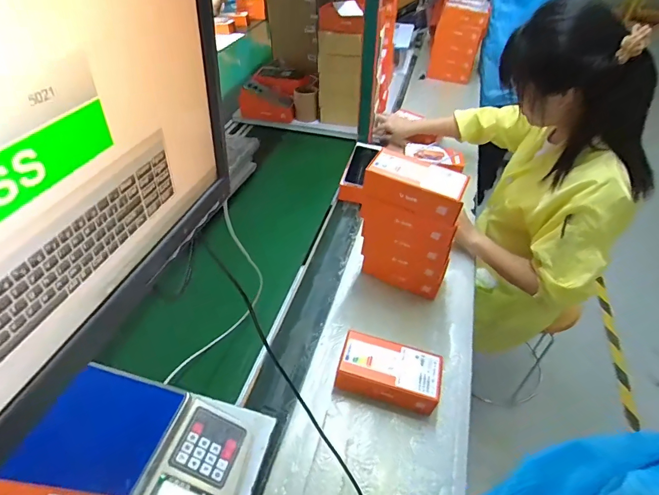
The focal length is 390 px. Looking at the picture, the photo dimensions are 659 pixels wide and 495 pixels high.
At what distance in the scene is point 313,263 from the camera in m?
0.956

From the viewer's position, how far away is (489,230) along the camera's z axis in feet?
3.521

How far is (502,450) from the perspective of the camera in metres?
1.448

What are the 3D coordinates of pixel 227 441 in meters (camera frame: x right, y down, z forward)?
(-0.151, 0.288, 0.576)

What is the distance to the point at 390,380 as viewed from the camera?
67.2 centimetres

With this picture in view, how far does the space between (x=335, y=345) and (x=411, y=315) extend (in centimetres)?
19.0

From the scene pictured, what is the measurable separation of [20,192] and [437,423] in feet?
2.296

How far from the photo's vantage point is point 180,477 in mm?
526

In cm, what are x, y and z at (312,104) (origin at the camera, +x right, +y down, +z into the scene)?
(-6.1, -52.7, 143.0)

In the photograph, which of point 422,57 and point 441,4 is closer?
point 441,4

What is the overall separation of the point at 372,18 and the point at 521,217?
668 millimetres

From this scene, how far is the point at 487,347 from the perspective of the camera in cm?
111.4

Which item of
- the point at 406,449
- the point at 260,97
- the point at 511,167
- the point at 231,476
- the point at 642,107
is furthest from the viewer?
the point at 260,97

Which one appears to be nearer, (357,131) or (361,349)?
(361,349)

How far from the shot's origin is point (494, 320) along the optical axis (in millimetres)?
1046

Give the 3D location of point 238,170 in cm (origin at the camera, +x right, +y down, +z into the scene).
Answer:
(-28.3, -24.0, 121.0)

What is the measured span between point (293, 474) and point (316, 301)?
34.8 centimetres

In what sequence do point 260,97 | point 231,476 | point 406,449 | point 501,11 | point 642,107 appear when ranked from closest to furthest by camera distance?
point 231,476, point 406,449, point 642,107, point 260,97, point 501,11

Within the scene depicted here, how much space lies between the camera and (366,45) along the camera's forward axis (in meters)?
1.121

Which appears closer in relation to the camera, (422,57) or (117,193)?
(117,193)

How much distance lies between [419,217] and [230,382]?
1.552 feet

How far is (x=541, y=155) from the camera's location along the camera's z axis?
2.979 ft

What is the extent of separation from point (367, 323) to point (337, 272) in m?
0.153
